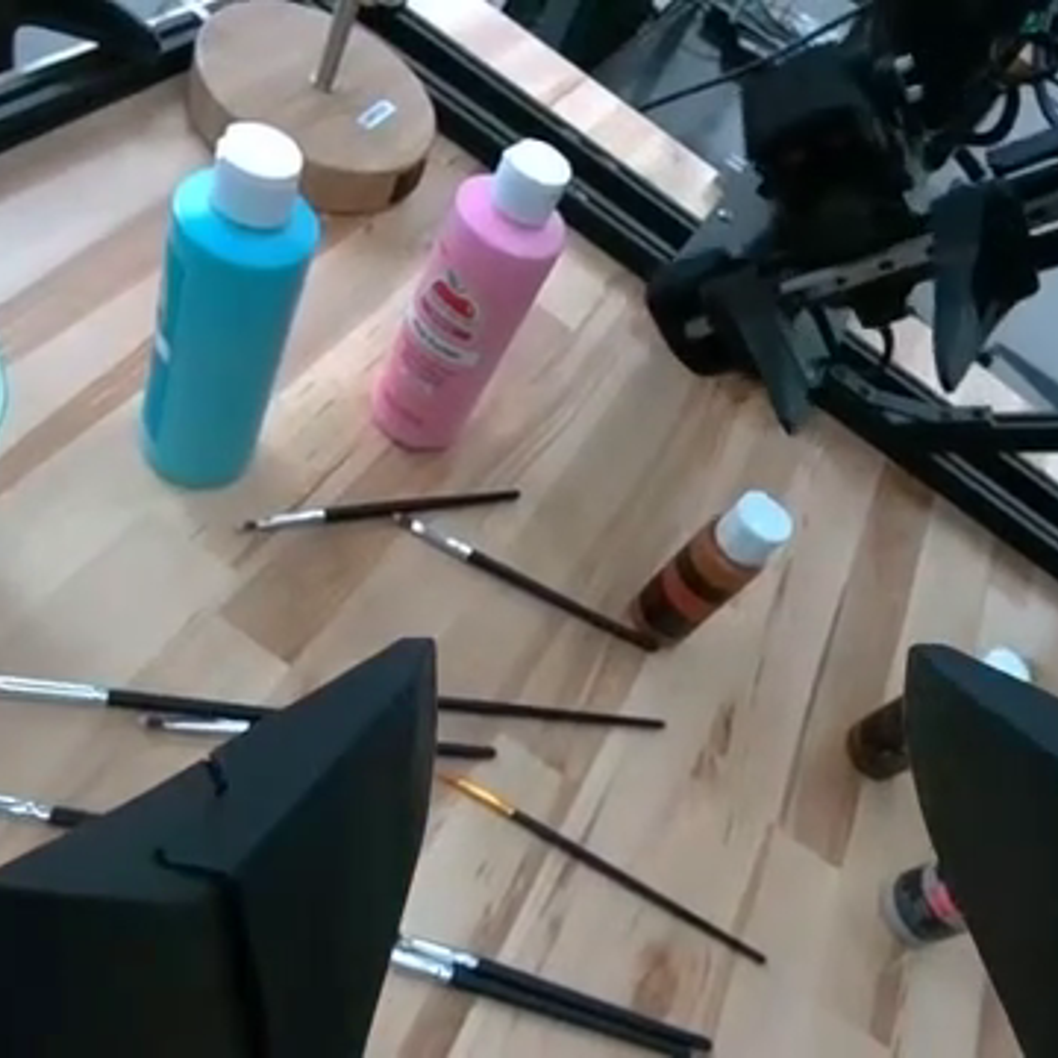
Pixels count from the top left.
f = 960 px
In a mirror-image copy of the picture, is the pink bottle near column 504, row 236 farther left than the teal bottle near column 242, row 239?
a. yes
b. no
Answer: a
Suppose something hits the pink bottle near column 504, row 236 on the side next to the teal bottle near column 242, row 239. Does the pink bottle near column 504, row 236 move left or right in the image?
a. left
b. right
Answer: b
